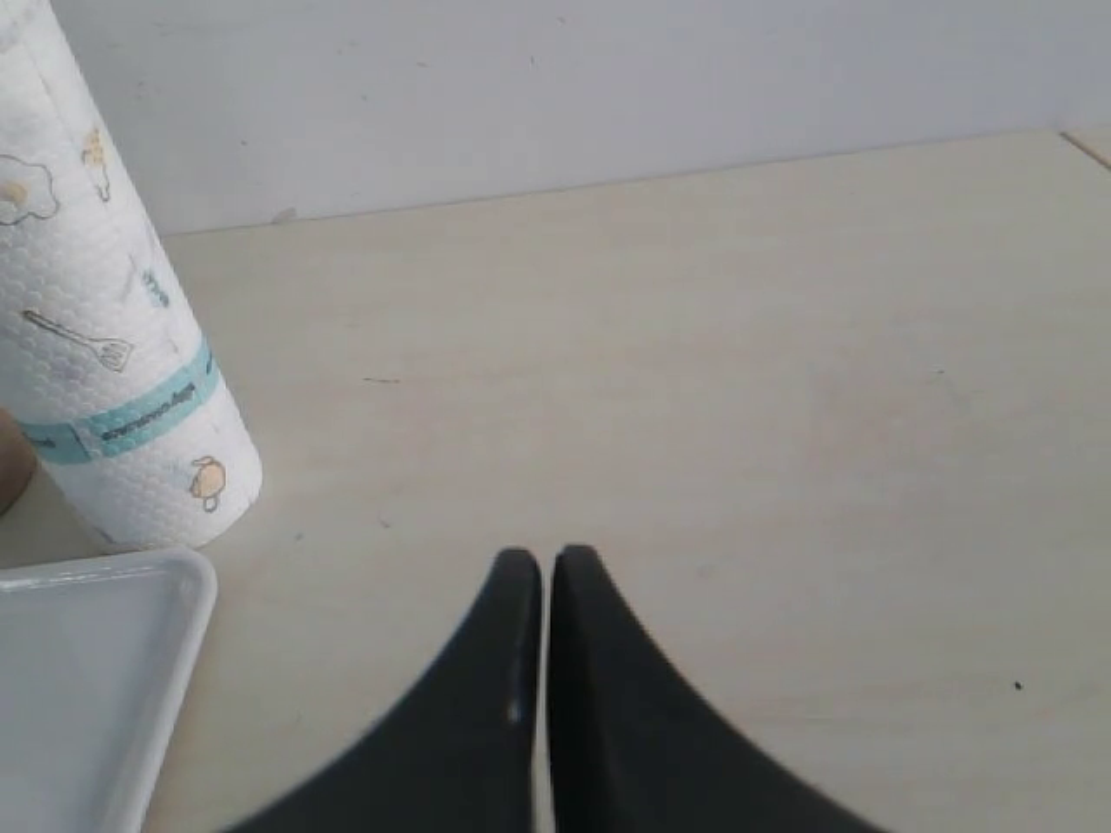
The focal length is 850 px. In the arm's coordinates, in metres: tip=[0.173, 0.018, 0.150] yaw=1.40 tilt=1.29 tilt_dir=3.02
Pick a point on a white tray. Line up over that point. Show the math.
White tray: at (101, 634)
Going straight down, the gripper lands: below the picture
Error right in the picture ≈ -0.216 m
Error up in the picture ≈ 0.150 m
Picture right, in the arm's axes = (cos(yaw), sin(yaw)) = (cos(1.40), sin(1.40)) = (0.170, 0.985)
Picture up, in the arm's axes = (-sin(yaw), cos(yaw)) = (-0.985, 0.170)
Move = error right * picture right + error up * picture up = -0.216 * (0.170, 0.985) + 0.150 * (-0.985, 0.170) = (-0.184, -0.187) m
New position = tip + move = (0.173, 0.018) + (-0.184, -0.187) = (-0.011, -0.169) m
Distance to move = sqrt((-0.184)^2 + (-0.187)^2) = 0.262 m
Lined up already (within 0.02 m)? 0.262 >= 0.02, so no
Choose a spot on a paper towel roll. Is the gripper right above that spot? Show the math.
Paper towel roll: at (113, 389)
Going straight down, the gripper lands: below the picture
Error right in the picture ≈ -0.186 m
Error up in the picture ≈ 0.195 m
Picture right, in the arm's axes = (cos(yaw), sin(yaw)) = (cos(1.40), sin(1.40)) = (0.170, 0.985)
Picture up, in the arm's axes = (-sin(yaw), cos(yaw)) = (-0.985, 0.170)
Move = error right * picture right + error up * picture up = -0.186 * (0.170, 0.985) + 0.195 * (-0.985, 0.170) = (-0.224, -0.150) m
New position = tip + move = (0.173, 0.018) + (-0.224, -0.150) = (-0.051, -0.132) m
Distance to move = sqrt((-0.224)^2 + (-0.150)^2) = 0.270 m
Lined up (within 0.02 m)? 0.270 >= 0.02, so no
